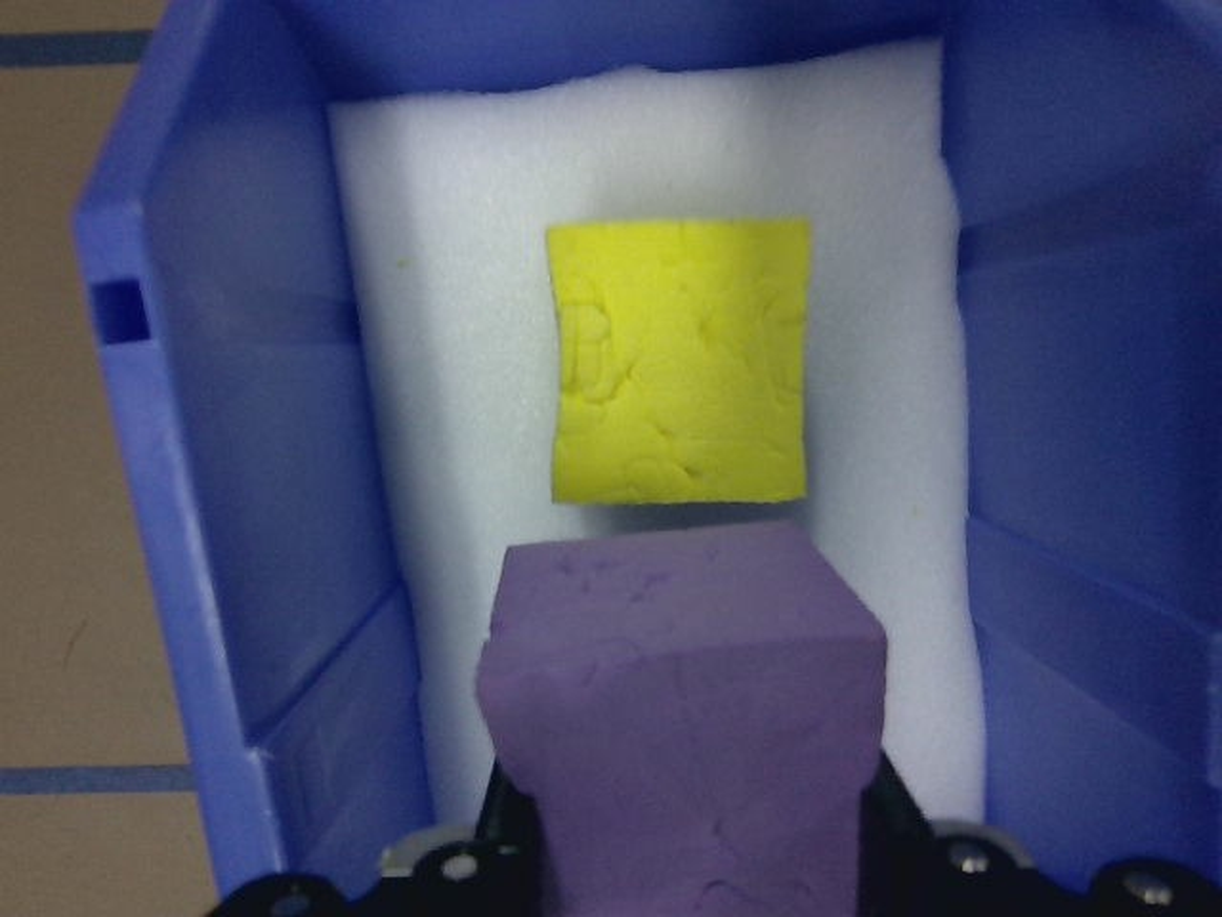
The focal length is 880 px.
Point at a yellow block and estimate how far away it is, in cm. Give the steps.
Location: (678, 358)
Edges: (678, 222), (682, 503)
Apparent span = sqrt((682 - 678)**2 + (503 - 222)**2) = 281 px
Real span ~ 6.4 cm
Depth = focal length * real span / apparent span = 880 * 6.4 / 281 = 20.0 cm
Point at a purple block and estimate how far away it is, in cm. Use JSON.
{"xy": [682, 719], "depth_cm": 12.5}
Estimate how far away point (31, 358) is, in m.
0.285
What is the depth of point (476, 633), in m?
0.262
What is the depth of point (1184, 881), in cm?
10.1
